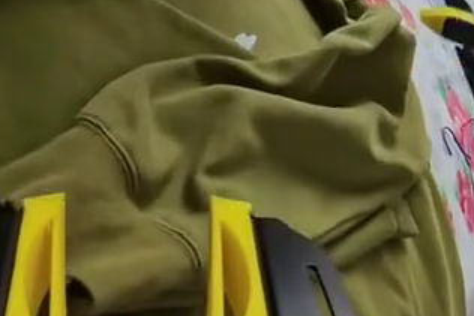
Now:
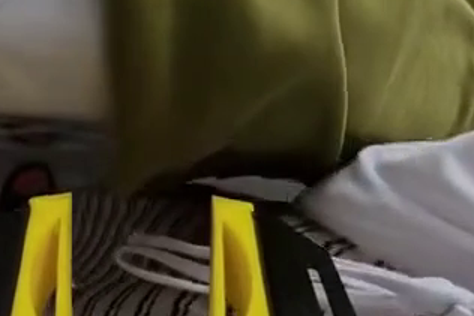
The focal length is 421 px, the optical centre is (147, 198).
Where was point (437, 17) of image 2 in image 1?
out of view
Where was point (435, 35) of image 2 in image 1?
out of view
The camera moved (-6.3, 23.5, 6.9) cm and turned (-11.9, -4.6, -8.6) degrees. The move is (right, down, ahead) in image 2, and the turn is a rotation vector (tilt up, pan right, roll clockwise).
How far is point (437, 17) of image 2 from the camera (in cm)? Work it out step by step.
In image 1: out of view, so can't triangulate
Depth ≈ 23.1 cm
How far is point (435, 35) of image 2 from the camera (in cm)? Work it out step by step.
In image 1: out of view, so can't triangulate
Depth ≈ 22.9 cm
